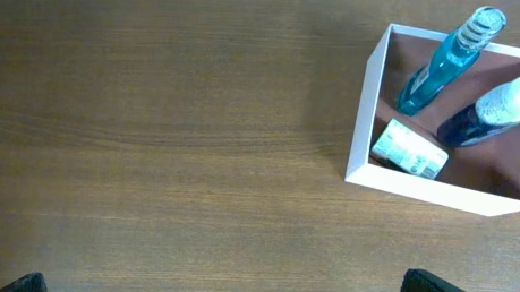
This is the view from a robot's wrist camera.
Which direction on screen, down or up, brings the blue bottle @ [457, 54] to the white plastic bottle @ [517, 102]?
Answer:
down
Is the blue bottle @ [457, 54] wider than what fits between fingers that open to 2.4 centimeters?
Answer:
Yes
